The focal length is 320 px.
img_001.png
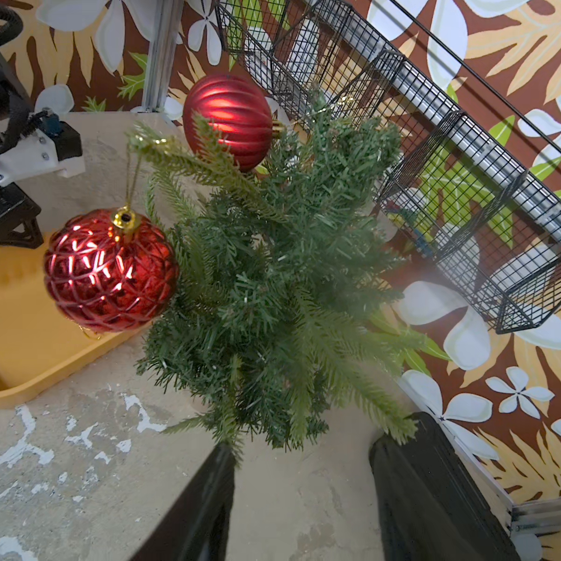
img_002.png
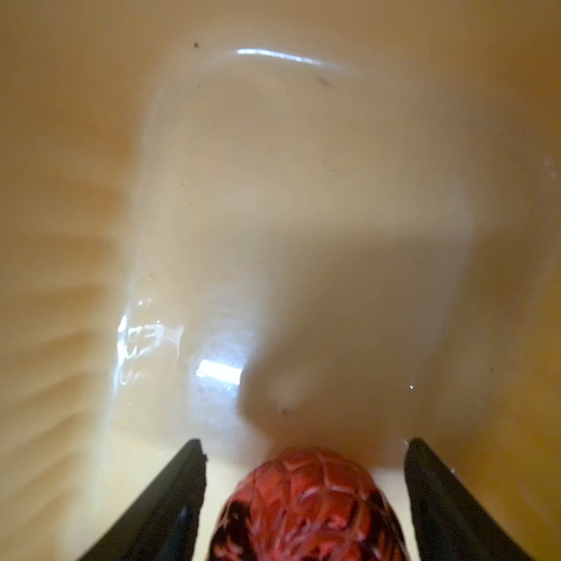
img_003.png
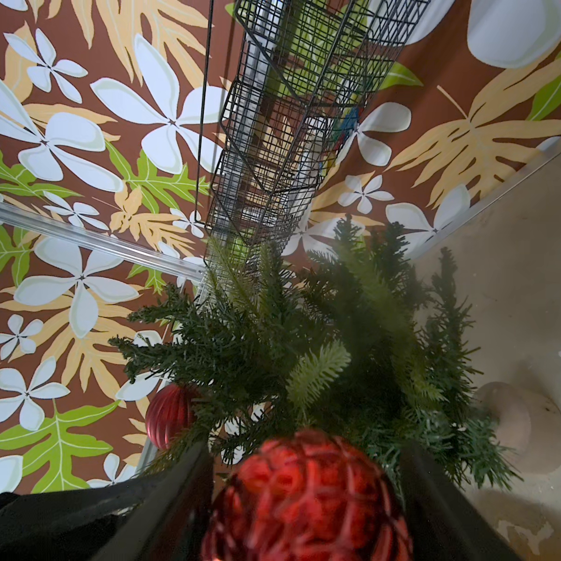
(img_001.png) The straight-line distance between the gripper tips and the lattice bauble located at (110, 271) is 11 cm.
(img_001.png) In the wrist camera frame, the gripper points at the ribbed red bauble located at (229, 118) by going up.
